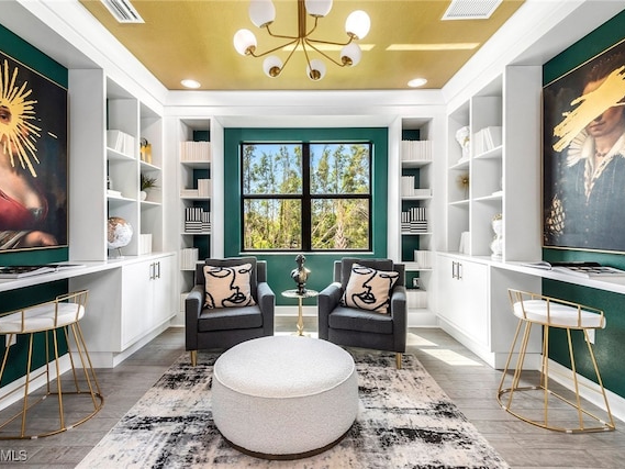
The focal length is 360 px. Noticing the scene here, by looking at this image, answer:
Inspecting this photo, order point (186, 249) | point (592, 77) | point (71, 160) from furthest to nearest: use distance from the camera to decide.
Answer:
point (186, 249), point (71, 160), point (592, 77)

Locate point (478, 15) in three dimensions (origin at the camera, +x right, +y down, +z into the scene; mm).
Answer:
(1260, -1666, 2754)

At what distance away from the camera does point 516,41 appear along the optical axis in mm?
2907

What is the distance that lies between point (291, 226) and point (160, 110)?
7.32ft

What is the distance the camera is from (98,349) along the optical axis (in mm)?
3071

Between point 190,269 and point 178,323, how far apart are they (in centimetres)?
68

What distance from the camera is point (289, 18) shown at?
107 inches

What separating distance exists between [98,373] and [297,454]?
6.74 feet

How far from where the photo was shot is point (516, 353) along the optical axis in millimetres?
3190

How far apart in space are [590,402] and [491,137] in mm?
2318

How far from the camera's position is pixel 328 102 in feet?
14.2

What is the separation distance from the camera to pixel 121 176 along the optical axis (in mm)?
3677

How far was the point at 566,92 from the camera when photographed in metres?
2.84

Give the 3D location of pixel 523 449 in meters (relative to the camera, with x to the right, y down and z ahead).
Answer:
(1.16, 1.19, 2.01)

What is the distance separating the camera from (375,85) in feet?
13.6

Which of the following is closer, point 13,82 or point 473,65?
point 13,82

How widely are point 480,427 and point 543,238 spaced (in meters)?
1.76

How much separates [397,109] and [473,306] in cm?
247

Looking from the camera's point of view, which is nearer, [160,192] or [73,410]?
[73,410]

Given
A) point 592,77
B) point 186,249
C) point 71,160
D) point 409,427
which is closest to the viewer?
point 409,427

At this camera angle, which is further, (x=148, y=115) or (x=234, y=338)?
(x=148, y=115)

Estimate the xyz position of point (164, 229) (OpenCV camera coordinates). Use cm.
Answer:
(-182, -7, 431)

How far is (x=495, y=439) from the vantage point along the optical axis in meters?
2.09
